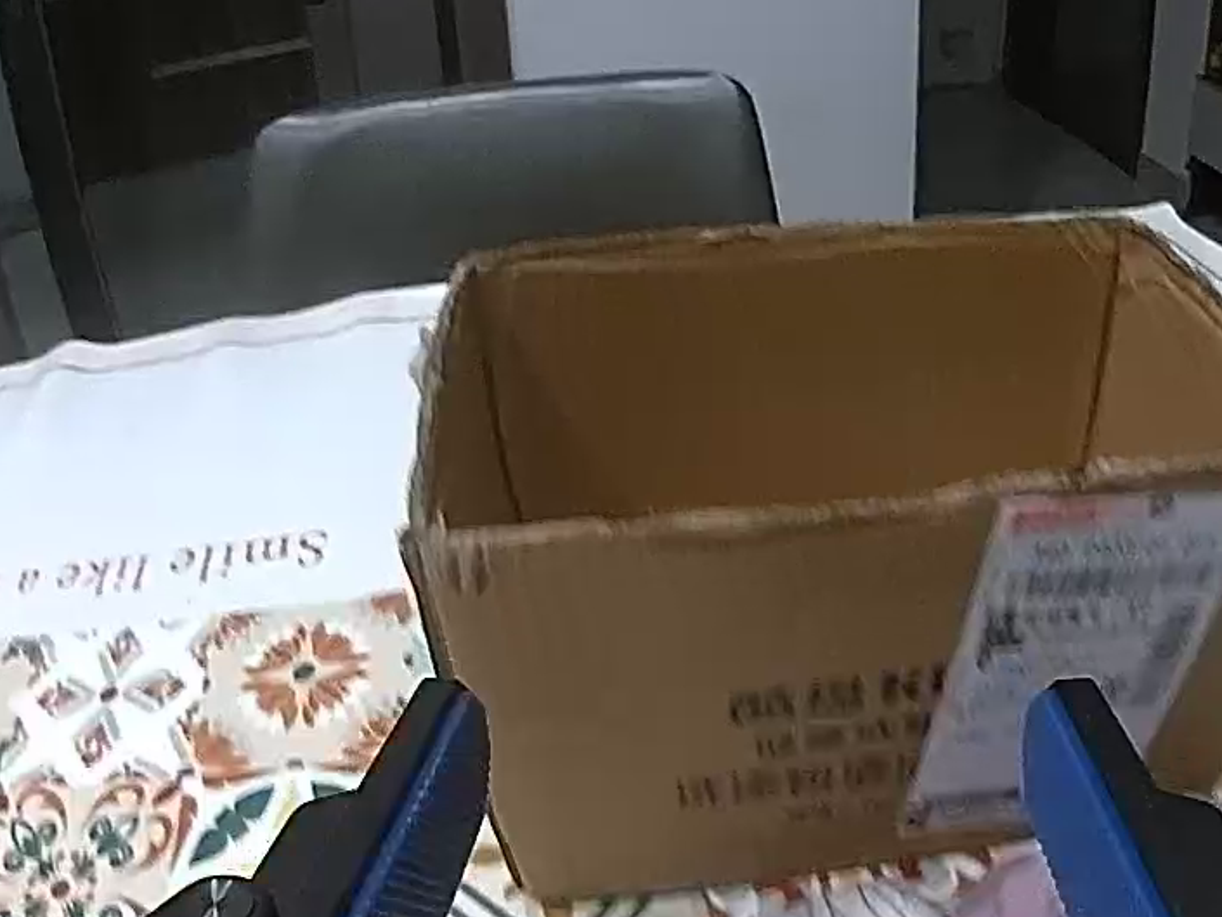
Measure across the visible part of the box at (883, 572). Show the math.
True size ≈ 20.1 cm
Edge pixels: (854, 227), (907, 854)
Size in pixels = √((907 − 854)² + (854 − 227)²) = 629 px
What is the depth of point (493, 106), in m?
0.68
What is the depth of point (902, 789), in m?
0.28
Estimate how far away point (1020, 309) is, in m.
0.37
